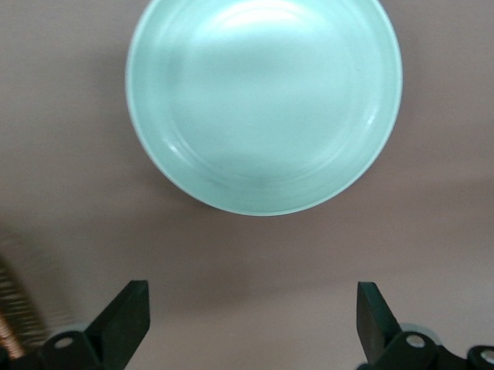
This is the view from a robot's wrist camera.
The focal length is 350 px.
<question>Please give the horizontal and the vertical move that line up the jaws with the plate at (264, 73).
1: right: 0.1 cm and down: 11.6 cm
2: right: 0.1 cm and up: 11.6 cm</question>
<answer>2: right: 0.1 cm and up: 11.6 cm</answer>
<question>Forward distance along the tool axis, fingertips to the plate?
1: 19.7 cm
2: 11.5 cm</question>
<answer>2: 11.5 cm</answer>
